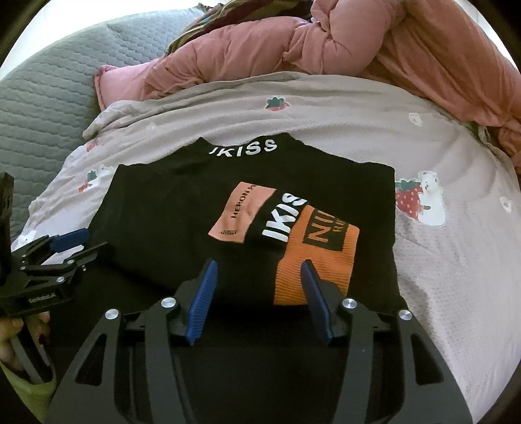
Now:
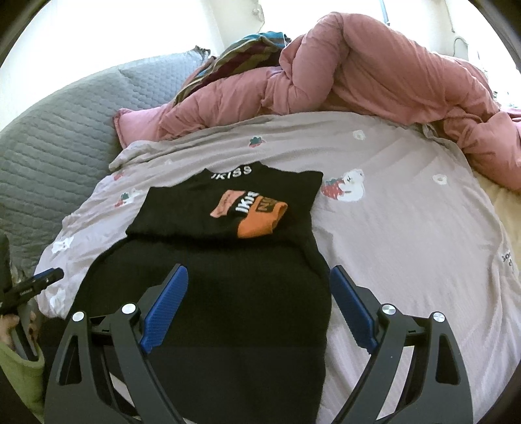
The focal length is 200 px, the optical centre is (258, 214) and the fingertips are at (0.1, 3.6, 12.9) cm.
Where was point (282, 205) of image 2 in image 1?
[357, 235]
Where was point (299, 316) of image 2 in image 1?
out of view
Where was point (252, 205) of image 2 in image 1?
[295, 226]
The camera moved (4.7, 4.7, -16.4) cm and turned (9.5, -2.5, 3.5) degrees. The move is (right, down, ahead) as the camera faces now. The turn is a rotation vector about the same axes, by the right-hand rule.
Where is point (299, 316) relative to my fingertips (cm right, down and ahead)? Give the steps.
In image 1: out of view, so can't triangulate
Depth: about 16.9 cm
Right of the camera: about 3.8 cm
Down from the camera: about 9.6 cm
From the fingertips = (right, down, depth) - fingertips = (3.8, 9.6, 16.9) - (0.1, 3.6, 12.9) = (3.7, 6.0, 4.0) cm
If I closed now, would that point be between the fingertips? no
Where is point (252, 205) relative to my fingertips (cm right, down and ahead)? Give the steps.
In image 1: (295, 226)
Lens distortion: small
Without the rotation = (295, 226) rotated by (-9.5, 2.5, -3.5) degrees = (307, 258)
Parallax in x = 307 - 252 = 55 px
Pixels from centre = 307 - 258 = 49 px
Depth = (focal length * move right - pixels from centre * move ahead) / parallax = (200 * 4.7 - 49 * (-16.4)) / 55 = (940 - (-803.6)) / 55 = 1743.6 / 55 = 31.7 cm
Right of the camera = (x - centre x) * depth / focal length = (252 - 258) * 31.7 / 200 = -1.0 cm
Down from the camera = (y - centre y) * depth / focal length = (205 - 214) * 31.7 / 200 = -1.4 cm
From the fingertips = (right, down, depth) - fingertips = (-1.0, -1.4, 31.7) - (0.1, 3.6, 12.9) = (-1.1, -5.0, 18.8) cm
If I closed now, would that point be between the fingertips? no
